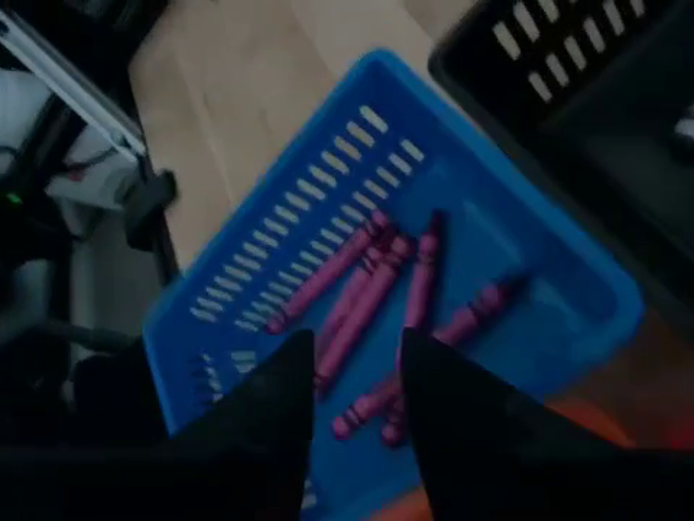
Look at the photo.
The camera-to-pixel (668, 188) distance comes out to 0.143 m.
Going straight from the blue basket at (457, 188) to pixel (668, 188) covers 0.066 m.
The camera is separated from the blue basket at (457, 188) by 0.184 m.
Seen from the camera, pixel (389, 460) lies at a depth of 0.174 m.
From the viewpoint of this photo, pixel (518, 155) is 0.119 m away.
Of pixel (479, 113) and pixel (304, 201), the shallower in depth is pixel (479, 113).
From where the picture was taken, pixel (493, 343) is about 0.165 m away.
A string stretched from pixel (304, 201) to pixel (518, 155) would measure 0.088 m.
